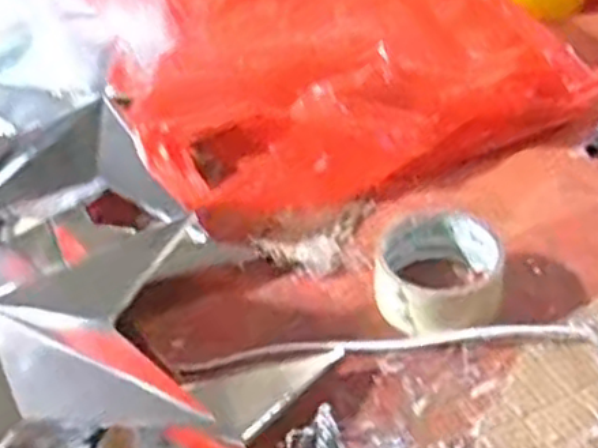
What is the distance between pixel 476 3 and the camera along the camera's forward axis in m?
0.765

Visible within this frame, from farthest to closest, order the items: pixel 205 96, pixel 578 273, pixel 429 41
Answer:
pixel 429 41 > pixel 205 96 > pixel 578 273

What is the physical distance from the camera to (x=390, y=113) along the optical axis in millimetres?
689

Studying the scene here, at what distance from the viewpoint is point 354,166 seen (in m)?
0.672

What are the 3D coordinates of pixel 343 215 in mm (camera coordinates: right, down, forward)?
(35, -7, 677)

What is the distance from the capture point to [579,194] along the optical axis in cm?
68.8

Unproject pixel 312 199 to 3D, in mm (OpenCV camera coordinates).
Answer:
(11, -19, 684)

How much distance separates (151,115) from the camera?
67.5 cm

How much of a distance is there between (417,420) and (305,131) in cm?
24.6

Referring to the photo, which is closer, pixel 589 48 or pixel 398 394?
pixel 398 394

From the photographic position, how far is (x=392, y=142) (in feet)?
2.213

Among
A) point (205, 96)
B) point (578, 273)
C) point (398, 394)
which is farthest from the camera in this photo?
point (205, 96)

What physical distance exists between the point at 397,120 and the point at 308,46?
0.095 meters

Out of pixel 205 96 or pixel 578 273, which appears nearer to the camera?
pixel 578 273

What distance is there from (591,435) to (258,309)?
0.236m

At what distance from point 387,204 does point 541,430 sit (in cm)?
23.9

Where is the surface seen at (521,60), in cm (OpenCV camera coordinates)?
(19.3, -14.2, 75.5)

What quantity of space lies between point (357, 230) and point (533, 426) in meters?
0.212

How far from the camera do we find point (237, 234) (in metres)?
0.681

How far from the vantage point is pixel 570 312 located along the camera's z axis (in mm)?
590

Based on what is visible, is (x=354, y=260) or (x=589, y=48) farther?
(x=589, y=48)

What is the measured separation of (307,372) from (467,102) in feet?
0.918

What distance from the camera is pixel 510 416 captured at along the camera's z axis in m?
0.525
